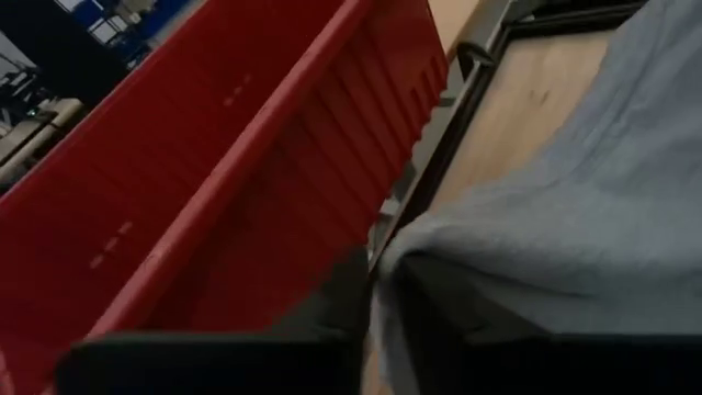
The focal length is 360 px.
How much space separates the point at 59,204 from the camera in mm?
491

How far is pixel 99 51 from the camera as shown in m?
2.80

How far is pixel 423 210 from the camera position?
0.45m

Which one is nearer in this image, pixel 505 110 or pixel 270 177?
pixel 270 177

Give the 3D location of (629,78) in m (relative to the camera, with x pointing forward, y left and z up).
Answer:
(0.239, -0.187, 0.083)

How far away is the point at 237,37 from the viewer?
0.65 meters

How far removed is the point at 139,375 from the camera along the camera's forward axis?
3.6 centimetres

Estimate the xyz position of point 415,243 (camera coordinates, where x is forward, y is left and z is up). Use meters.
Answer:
(0.100, -0.017, -0.012)

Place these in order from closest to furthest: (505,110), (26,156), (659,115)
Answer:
(659,115)
(505,110)
(26,156)

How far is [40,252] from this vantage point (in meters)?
0.48

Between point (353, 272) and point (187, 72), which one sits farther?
point (187, 72)

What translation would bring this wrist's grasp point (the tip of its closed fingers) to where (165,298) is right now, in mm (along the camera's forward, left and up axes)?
(116, 130, -44)

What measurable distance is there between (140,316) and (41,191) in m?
0.41

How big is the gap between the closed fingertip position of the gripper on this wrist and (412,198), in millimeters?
348

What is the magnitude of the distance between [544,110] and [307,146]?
1.085 feet

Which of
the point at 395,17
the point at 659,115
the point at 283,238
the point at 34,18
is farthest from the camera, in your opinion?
the point at 34,18

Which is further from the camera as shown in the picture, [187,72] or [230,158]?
[187,72]

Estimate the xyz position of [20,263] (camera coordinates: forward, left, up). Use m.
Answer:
(0.458, 0.434, -0.082)

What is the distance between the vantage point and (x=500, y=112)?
49.0 cm

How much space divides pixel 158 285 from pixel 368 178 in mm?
242

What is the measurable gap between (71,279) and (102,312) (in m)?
0.06

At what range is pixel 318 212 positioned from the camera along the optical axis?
338mm

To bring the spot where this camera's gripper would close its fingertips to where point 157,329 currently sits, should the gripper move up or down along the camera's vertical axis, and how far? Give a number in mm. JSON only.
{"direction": "down", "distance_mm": 63}

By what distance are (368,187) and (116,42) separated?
484.0cm

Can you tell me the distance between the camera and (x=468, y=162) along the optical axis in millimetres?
462

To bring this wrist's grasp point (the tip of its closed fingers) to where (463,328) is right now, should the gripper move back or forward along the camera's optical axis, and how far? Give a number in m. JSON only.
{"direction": "back", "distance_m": 0.050}

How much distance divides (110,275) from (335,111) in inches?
18.28
